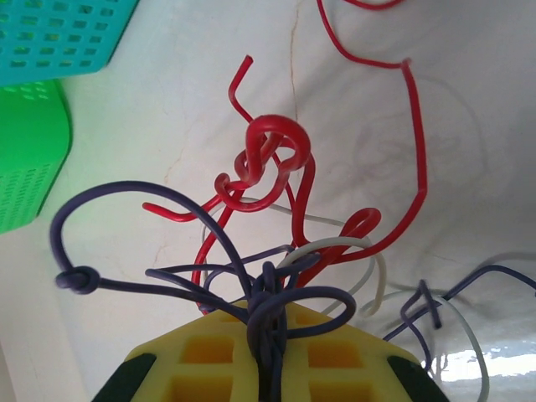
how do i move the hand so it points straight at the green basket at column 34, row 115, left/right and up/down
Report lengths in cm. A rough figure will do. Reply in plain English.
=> 19 centimetres left and 2 centimetres up, roughly.
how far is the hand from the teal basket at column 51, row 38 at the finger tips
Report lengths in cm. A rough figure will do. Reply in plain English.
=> I estimate 20 centimetres.
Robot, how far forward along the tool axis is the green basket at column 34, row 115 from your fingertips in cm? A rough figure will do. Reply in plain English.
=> Around 20 centimetres to go.
